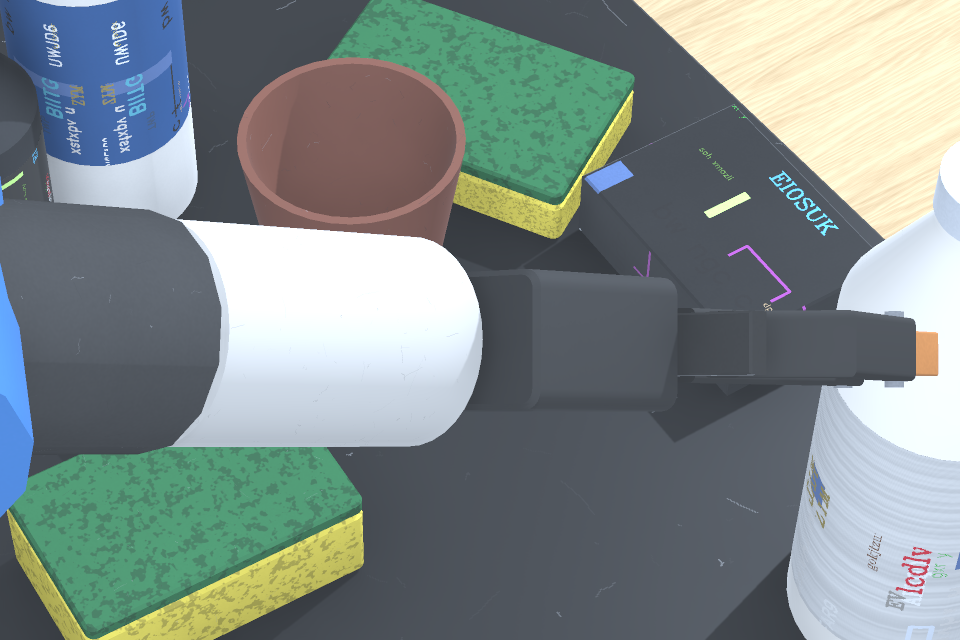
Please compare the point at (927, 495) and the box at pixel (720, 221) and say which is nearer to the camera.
point at (927, 495)
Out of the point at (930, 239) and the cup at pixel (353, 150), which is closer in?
point at (930, 239)
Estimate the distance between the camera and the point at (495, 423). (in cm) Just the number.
90.6
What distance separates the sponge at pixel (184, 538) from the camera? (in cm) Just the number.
82.9
